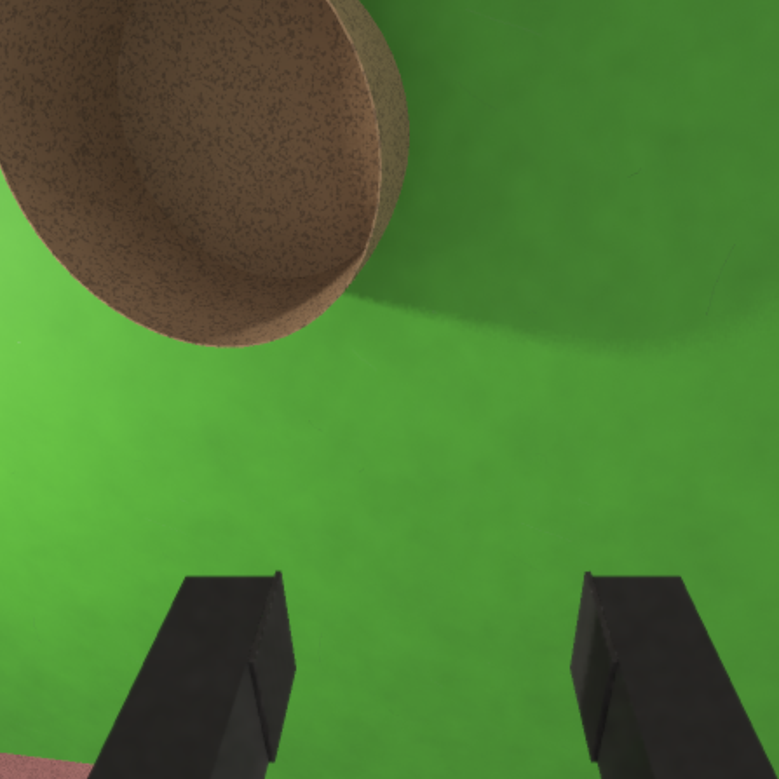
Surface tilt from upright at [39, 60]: 5°
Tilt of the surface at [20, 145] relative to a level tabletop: 87°
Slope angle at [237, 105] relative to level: 0°
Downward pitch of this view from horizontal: 58°
